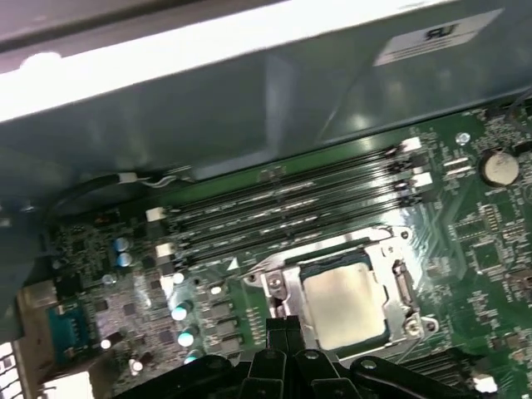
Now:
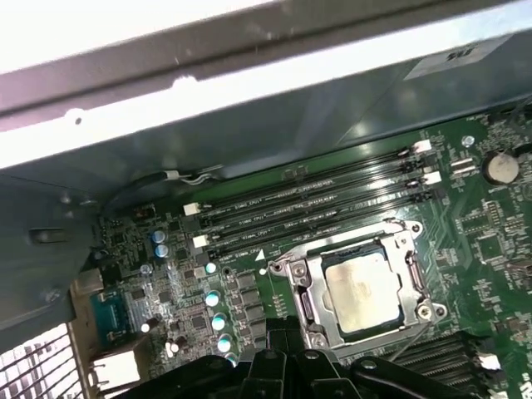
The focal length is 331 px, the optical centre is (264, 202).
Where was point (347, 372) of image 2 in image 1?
on the gripper
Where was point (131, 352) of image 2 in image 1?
[86, 373]
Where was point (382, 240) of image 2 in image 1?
[367, 248]
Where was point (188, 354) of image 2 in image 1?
[154, 372]
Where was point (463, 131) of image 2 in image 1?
[457, 128]
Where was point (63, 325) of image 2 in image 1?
[7, 344]
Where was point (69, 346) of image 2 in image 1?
[14, 367]
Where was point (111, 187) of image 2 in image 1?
[54, 192]
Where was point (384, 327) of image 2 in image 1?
[368, 343]
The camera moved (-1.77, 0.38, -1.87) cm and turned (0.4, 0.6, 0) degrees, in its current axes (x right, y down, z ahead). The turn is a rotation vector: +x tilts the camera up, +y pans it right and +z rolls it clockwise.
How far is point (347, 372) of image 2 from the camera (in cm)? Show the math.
Match in image 1: it moves with the camera, so can't triangulate
Depth ≈ 10.2 cm
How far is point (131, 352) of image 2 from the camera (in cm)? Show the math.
Match in image 1: (86, 373)
Lens distortion: small
Without the rotation = (86, 373) rotated by (-0.4, -0.6, 0) degrees = (81, 377)
Shift in x = 81 - 131 = -50 px
Pixels from centre = 81 - 264 = -183 px
Depth = (focal length · move right - pixels from centre · move ahead) / shift = (331 · (-1.77) - (-183) · (-1.87)) / (-50) = (-585.87 - 342.21) / (-50) = -928.08 / (-50) = 18.6 cm
